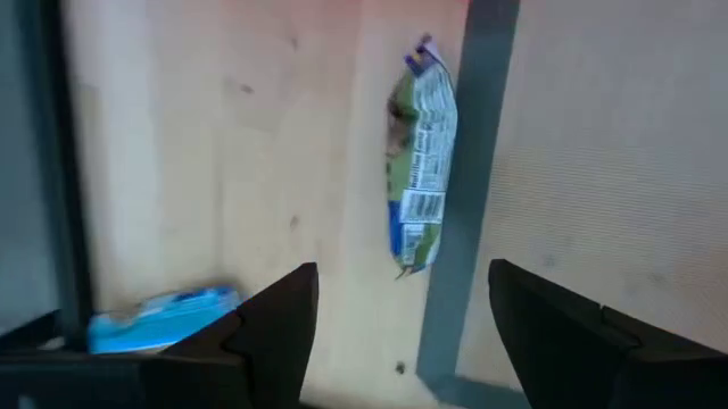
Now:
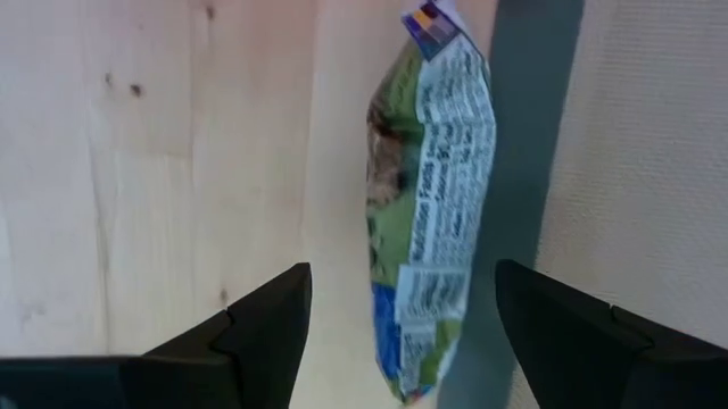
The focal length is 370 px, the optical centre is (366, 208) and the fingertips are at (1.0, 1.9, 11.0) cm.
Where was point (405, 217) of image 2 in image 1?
[406, 163]
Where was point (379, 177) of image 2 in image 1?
[392, 140]
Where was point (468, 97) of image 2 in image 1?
[442, 96]
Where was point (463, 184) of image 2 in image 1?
[440, 144]
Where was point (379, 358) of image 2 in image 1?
[390, 243]
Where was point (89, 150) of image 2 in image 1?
[215, 126]
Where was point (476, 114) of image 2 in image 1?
[446, 105]
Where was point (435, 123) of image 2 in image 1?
[424, 110]
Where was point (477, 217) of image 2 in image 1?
[448, 162]
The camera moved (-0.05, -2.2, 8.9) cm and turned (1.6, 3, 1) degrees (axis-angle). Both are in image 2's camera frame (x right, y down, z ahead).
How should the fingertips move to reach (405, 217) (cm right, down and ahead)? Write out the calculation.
Match in image 1: (406, 163)
Lens distortion: small
Without the rotation = (406, 163) rotated by (-1.6, -3, -1) degrees = (386, 173)
Parallax in y = 173 - 217 = -44 px
Pixels from centre = 173 - 208 = -35 px
Depth = (focal length * move down - pixels from centre * move ahead) / parallax = (370 * (-2.2) - (-35) * 8.9) / (-44) = (-814 - (-311.5)) / (-44) = -502.5 / (-44) = 11.4 cm
Right of the camera = (x - centre x) * depth / focal length = (405 - 366) * 11.4 / 370 = 1.2 cm
Down from the camera = (y - centre y) * depth / focal length = (217 - 208) * 11.4 / 370 = 0.3 cm
Offset = (right, down, depth) - fingertips = (1.2, 0.3, 11.4) - (1.0, 1.9, 11.0) = (0.2, -1.6, 0.4) cm
Between the fingers? maybe
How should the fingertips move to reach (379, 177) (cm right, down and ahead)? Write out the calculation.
Match in image 1: (392, 140)
Lens distortion: small
Without the rotation = (392, 140) rotated by (-1.6, -3, -1) degrees = (371, 150)
Parallax in y = 150 - 177 = -27 px
Pixels from centre = 150 - 208 = -58 px
Depth = (focal length * move down - pixels from centre * move ahead) / parallax = (370 * (-2.2) - (-58) * 8.9) / (-27) = (-814 - (-516.2)) / (-27) = -297.8 / (-27) = 11.0 cm
Right of the camera = (x - centre x) * depth / focal length = (379 - 366) * 11.0 / 370 = 0.4 cm
Down from the camera = (y - centre y) * depth / focal length = (177 - 208) * 11.0 / 370 = -0.9 cm
Offset = (right, down, depth) - fingertips = (0.4, -0.9, 11.0) - (1.0, 1.9, 11.0) = (-0.6, -2.8, 0.0) cm
Between the fingers? no
